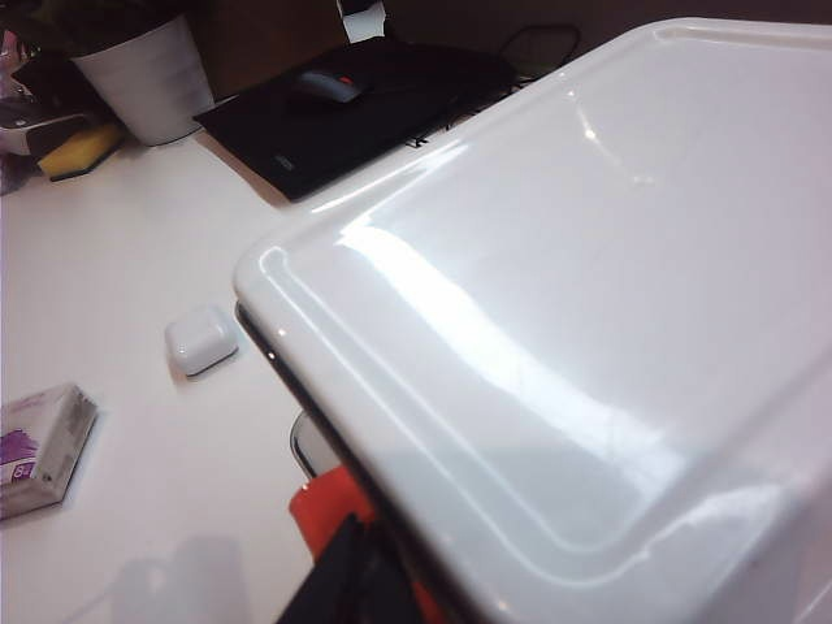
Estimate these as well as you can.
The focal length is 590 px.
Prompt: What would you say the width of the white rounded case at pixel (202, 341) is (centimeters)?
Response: 4.3 centimeters.

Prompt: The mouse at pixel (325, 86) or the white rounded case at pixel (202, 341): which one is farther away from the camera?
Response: The mouse.

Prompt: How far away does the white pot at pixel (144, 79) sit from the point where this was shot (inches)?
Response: 30.4 inches.

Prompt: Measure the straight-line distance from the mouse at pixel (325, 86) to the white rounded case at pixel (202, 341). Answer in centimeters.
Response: 38.4 centimeters.

